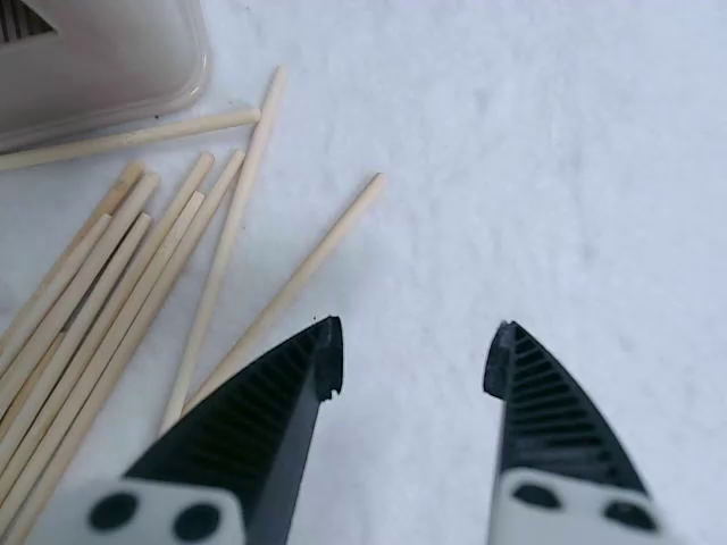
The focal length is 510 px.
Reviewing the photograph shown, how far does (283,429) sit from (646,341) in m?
0.17

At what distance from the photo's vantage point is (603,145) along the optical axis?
214 mm

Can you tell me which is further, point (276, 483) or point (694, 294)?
point (694, 294)

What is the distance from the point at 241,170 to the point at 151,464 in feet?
0.47

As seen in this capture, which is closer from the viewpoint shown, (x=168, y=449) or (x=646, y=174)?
(x=168, y=449)

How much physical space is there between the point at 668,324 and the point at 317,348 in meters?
0.16

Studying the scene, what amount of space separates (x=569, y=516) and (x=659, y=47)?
220 mm

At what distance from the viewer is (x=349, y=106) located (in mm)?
213

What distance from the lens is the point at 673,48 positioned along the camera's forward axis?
221 mm

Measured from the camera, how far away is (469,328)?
20.2 cm

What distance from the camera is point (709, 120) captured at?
0.710 feet

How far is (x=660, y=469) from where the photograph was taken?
199 mm

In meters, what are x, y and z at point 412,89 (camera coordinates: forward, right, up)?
(0.215, 0.023, 0.073)

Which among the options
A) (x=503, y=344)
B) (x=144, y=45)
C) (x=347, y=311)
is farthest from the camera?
(x=347, y=311)

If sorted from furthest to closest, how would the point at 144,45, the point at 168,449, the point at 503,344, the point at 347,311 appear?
the point at 347,311 > the point at 144,45 > the point at 503,344 > the point at 168,449

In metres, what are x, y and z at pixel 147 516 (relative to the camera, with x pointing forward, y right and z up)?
(0.070, -0.029, -0.034)

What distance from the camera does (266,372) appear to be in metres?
0.11

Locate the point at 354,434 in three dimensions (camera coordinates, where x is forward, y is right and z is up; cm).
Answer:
(19.6, -0.1, -6.5)

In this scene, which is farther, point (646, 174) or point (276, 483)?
point (646, 174)

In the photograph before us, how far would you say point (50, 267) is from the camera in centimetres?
20.0

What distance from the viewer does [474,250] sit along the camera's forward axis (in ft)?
0.68

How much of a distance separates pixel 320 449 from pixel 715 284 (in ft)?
0.56

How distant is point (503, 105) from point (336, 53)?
7.3cm
